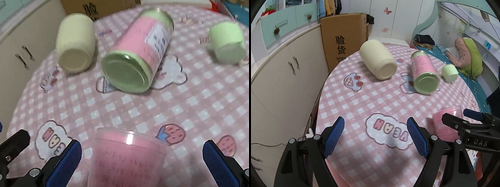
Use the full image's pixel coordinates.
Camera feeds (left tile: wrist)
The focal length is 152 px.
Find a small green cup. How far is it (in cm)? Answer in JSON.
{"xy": [227, 44], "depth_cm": 17.8}
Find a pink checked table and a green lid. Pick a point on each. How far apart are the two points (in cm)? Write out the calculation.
Pink checked table: at (202, 111), depth ≈ 17.6 cm
Green lid: at (138, 56), depth ≈ 16.0 cm
Offset in the image plane ≈ 9.9 cm
Depth offset = 17.6 − 16.0 = 1.6 cm
Total distance = √(offset in the image plane² + depth offset²) = √(9.9² + 1.6²) = 10.0 cm
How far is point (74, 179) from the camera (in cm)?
15.0
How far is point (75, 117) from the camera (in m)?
0.20
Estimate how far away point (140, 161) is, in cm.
10.0
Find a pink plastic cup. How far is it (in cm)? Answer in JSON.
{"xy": [125, 172], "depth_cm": 9.6}
